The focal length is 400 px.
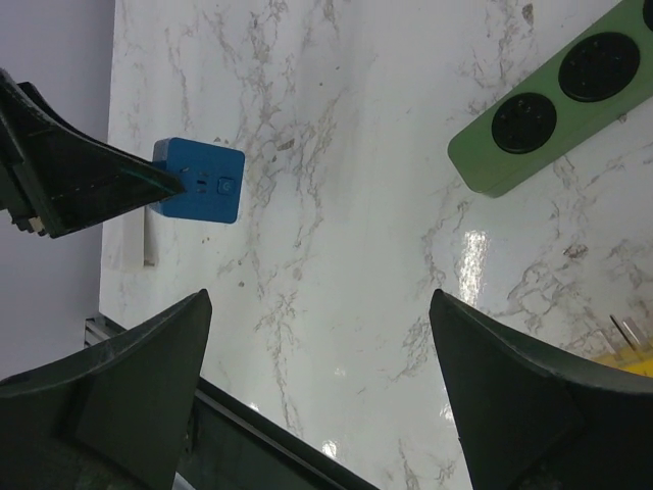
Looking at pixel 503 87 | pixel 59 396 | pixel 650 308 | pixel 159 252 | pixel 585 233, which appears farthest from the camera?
pixel 159 252

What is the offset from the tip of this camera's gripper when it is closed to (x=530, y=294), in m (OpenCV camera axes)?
(0.140, 0.012, 0.118)

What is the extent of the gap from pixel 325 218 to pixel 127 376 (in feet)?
1.00

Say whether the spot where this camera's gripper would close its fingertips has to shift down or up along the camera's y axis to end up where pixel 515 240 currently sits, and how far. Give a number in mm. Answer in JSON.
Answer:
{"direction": "up", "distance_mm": 25}

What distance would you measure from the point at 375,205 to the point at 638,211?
18.1 cm

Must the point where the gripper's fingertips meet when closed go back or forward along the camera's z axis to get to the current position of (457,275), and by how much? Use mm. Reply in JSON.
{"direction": "forward", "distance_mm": 151}

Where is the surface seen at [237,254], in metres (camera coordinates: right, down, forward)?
(-0.103, 0.010, 0.473)

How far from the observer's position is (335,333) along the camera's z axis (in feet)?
1.24

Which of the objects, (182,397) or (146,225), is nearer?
(182,397)

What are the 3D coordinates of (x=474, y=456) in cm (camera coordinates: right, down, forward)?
(4.0, 5.6, 10.6)

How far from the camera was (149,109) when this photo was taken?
0.61 metres

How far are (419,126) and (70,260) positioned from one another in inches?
28.33

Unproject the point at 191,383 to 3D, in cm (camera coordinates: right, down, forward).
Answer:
(-4.3, 4.4, 12.7)

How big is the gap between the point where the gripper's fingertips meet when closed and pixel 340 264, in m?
0.22

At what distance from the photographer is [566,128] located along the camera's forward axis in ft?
0.75

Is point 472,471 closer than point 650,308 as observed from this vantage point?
Yes

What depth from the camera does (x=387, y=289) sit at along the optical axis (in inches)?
13.38

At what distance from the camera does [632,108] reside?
0.750 feet

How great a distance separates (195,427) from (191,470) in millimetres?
63

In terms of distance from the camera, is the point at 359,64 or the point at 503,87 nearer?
the point at 503,87

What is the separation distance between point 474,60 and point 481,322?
249mm

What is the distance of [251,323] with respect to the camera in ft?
1.50

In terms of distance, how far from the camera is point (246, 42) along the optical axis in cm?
46.1

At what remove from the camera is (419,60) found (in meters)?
0.32

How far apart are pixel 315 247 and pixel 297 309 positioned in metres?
0.07

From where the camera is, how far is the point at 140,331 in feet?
0.34

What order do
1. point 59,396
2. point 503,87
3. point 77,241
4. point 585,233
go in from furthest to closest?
point 77,241, point 503,87, point 585,233, point 59,396
